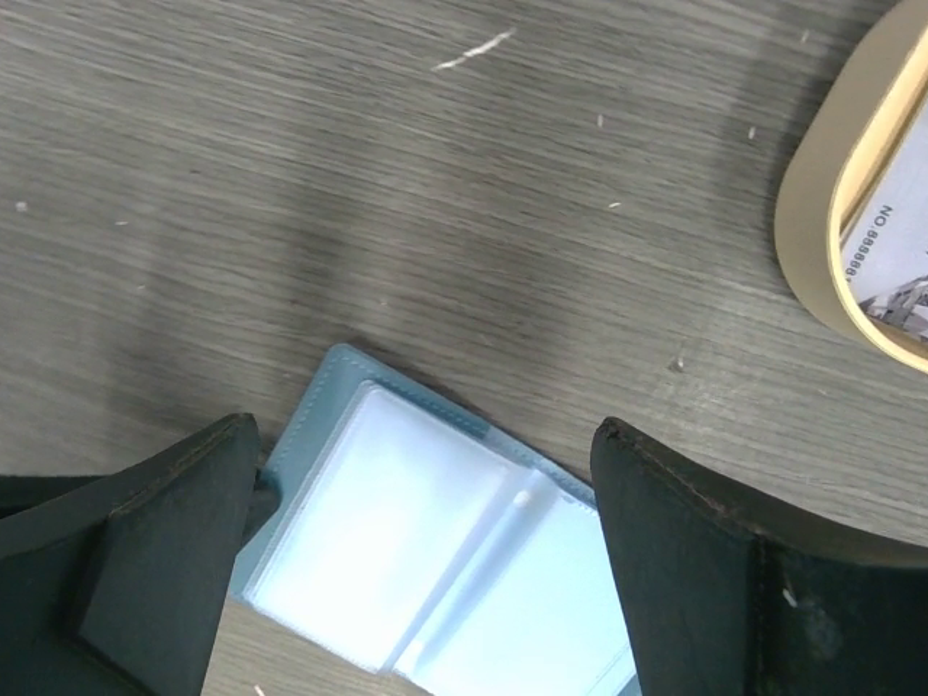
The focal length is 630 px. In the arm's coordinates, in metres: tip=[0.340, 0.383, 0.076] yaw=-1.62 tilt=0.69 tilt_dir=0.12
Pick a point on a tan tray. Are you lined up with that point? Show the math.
Tan tray: at (893, 64)
Going straight down, the gripper lands at: (447, 376)
Error right in the image ≈ 0.108 m
Error up in the image ≈ 0.085 m
Image right, in the arm's axes = (cos(yaw), sin(yaw)) = (cos(-1.62), sin(-1.62)) = (-0.049, -0.999)
Image up, in the arm's axes = (-sin(yaw), cos(yaw)) = (0.999, -0.049)
Move = error right × image right + error up × image up = 0.108 × (-0.049, -0.999) + 0.085 × (0.999, -0.049) = (0.080, -0.112) m
New position = tip + move = (0.340, 0.383) + (0.080, -0.112) = (0.420, 0.271) m
Length of the move = √(0.080² + (-0.112)²) = 0.138 m
Lined up (within 0.02 m)? 0.138 ≥ 0.02, so no
